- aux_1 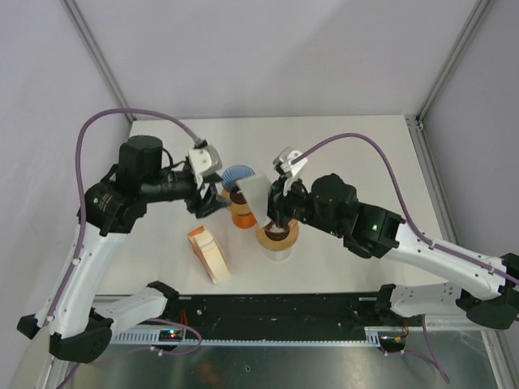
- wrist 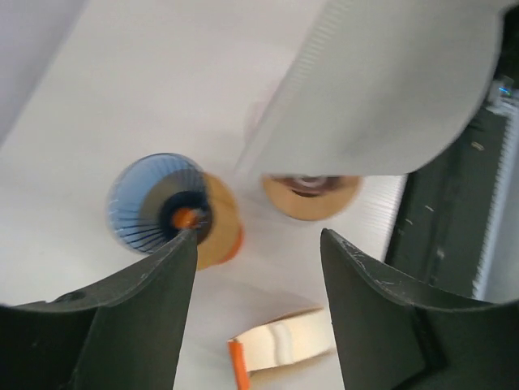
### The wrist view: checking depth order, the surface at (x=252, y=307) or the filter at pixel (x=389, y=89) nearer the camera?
The filter at pixel (x=389, y=89)

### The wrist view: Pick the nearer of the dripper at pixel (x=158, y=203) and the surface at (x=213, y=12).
The dripper at pixel (x=158, y=203)

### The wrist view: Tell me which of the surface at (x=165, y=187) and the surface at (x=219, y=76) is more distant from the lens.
The surface at (x=219, y=76)

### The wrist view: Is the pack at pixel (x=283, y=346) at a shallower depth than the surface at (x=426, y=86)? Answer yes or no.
No

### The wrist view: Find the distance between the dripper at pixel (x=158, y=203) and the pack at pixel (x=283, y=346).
Approximately 8.4 in

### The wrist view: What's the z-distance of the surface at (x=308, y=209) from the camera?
Approximately 14.0 in

